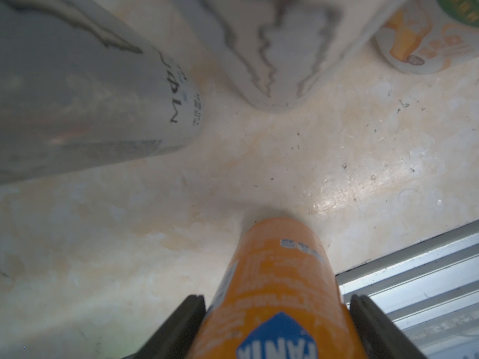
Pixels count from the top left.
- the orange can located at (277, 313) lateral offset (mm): right: 2
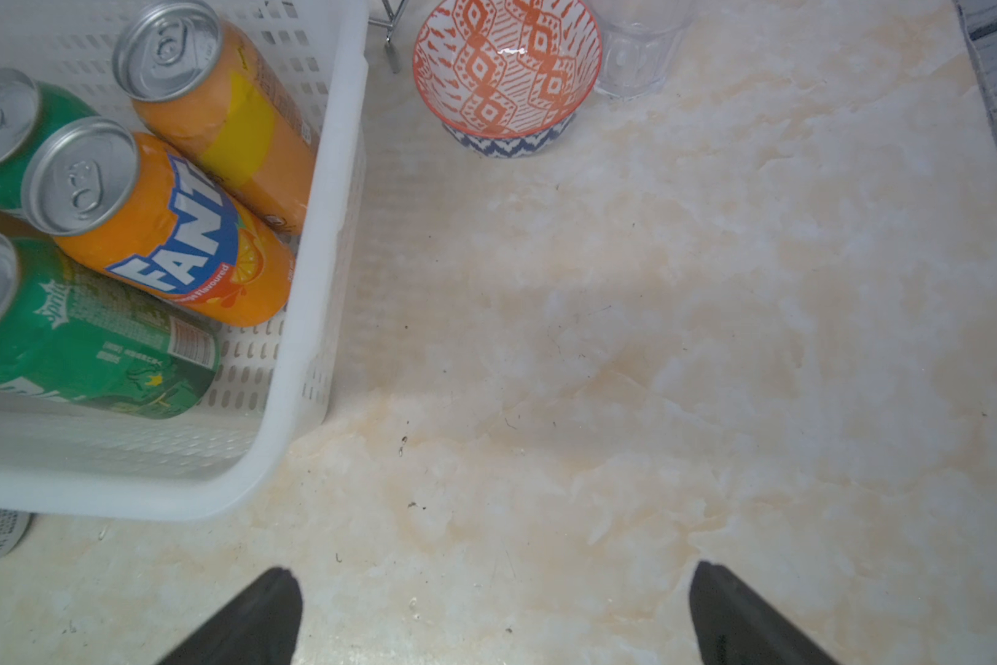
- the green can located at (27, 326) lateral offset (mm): left: 191
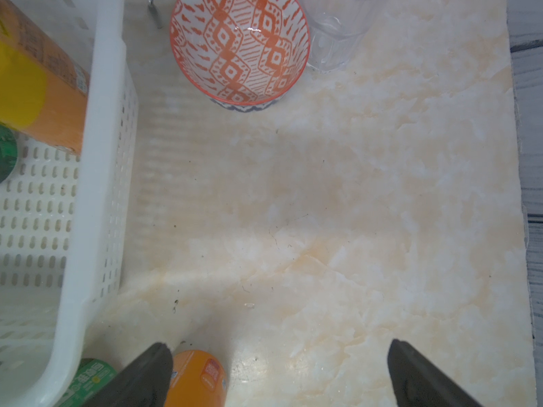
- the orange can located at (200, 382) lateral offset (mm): left: 64
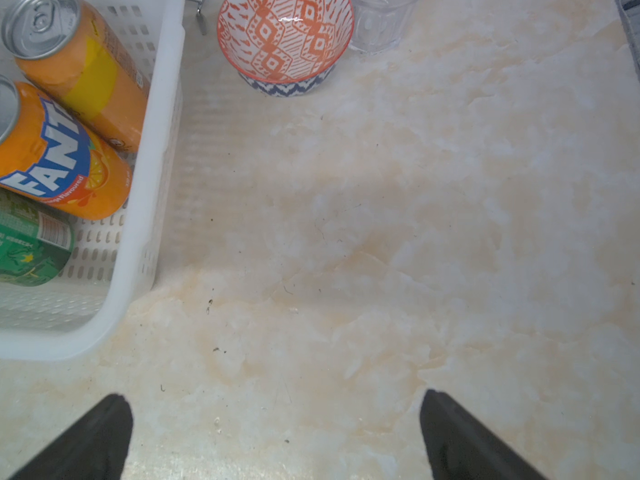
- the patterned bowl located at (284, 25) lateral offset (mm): right: 4
